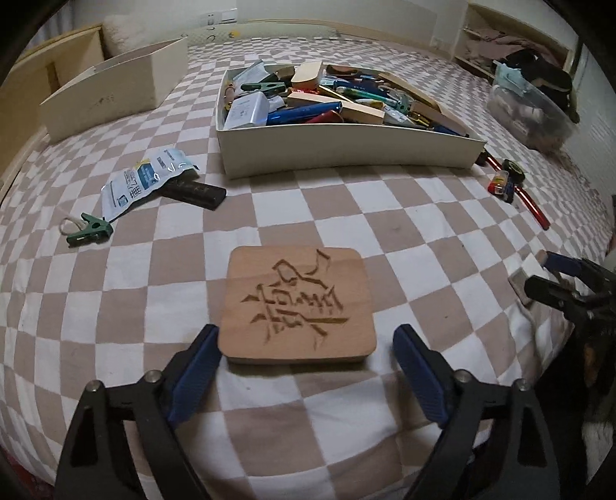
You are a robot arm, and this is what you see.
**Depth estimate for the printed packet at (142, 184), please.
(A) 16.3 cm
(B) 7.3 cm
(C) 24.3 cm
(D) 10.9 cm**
(A)

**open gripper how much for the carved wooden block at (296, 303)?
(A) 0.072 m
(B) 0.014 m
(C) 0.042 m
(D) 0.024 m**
(A)

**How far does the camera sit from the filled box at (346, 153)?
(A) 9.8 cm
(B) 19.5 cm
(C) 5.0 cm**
(B)

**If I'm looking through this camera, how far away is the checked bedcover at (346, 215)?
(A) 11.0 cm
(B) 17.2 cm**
(B)

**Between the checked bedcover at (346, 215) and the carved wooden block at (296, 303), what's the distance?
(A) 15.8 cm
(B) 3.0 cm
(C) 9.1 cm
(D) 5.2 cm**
(C)

